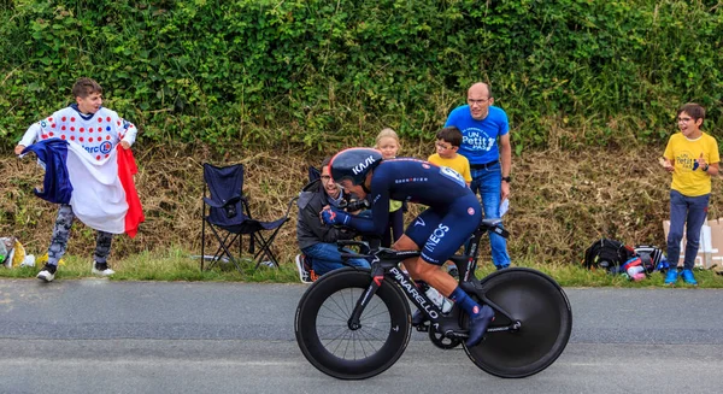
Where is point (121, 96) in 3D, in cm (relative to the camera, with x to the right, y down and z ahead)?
(-301, -125, 1117)

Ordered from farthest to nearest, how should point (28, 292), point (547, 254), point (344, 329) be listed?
point (547, 254) > point (28, 292) > point (344, 329)

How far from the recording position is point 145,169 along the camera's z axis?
1130 centimetres

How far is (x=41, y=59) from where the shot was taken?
441 inches

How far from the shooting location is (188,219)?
11008mm

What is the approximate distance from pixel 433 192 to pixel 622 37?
680cm

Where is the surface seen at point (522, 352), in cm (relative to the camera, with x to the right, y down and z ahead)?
(112, 108, 620)

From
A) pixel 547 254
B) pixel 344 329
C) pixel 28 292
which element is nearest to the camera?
pixel 344 329

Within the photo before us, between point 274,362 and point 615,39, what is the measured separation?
7.39 m

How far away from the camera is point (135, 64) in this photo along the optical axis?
36.7 ft

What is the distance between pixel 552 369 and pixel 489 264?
12.8ft

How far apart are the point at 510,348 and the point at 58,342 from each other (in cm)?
346

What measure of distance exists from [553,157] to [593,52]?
1.46m

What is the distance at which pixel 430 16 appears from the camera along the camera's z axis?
11.5 metres

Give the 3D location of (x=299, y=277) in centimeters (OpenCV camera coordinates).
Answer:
(-63, 82, 904)

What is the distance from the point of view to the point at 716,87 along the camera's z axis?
11.8 m

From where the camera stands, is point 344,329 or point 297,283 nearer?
point 344,329

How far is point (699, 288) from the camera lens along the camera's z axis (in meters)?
9.12

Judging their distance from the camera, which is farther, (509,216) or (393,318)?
(509,216)

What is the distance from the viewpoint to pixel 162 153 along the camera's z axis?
11.4m

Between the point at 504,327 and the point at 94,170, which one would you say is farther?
the point at 94,170

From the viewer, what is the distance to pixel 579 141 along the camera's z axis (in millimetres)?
11680

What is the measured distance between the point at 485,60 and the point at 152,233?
4.81 m
